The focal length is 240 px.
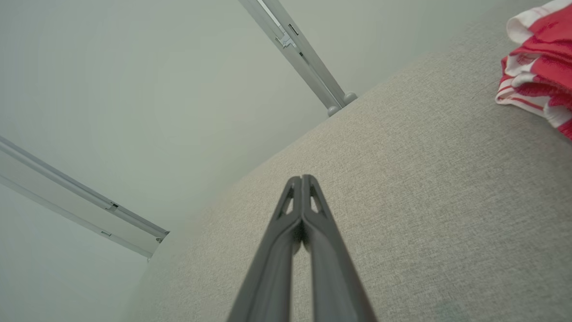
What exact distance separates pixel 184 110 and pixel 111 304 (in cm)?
71.4

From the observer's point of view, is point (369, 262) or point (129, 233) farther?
point (129, 233)

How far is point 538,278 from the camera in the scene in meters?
0.120

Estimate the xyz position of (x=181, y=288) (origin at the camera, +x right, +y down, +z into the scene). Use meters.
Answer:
(-0.167, 0.205, 0.379)

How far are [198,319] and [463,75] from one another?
1.420 feet

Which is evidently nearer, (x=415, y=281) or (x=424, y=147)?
(x=415, y=281)

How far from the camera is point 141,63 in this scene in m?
0.687

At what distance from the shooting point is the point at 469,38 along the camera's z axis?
0.983 ft

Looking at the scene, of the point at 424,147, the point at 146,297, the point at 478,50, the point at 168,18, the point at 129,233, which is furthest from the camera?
the point at 129,233

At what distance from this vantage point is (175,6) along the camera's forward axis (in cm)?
60.4

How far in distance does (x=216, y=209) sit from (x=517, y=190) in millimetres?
467

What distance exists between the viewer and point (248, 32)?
0.636 meters

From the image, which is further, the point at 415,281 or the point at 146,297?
the point at 146,297

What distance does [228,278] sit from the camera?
0.308m

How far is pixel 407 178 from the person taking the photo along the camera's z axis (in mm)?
218

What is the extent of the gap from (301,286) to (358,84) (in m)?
0.632

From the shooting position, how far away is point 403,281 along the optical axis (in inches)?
6.59

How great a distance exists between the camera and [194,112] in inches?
30.43

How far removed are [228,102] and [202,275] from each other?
53.2 centimetres

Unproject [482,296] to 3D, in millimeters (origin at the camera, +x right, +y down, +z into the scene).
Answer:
(117, 81, 132)

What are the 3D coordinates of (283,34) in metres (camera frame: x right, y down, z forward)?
(-0.006, -0.340, 0.637)

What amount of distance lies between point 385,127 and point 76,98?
92.1 centimetres

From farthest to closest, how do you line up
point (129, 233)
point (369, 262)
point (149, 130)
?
point (129, 233)
point (149, 130)
point (369, 262)
